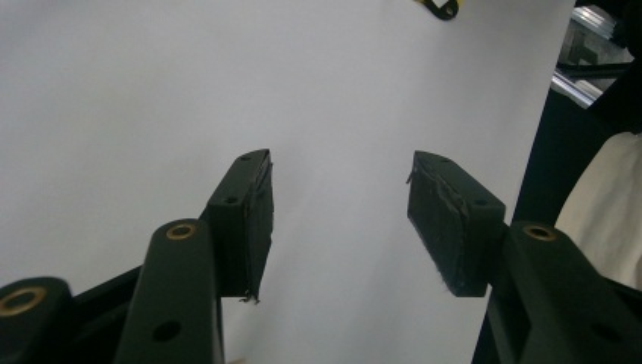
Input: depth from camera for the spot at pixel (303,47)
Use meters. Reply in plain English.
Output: Roughly 0.206 meters from the viewpoint.
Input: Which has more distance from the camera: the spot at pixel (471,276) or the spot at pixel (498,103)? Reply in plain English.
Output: The spot at pixel (498,103), it's more distant.
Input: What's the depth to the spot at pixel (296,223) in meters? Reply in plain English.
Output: That's 0.170 meters.
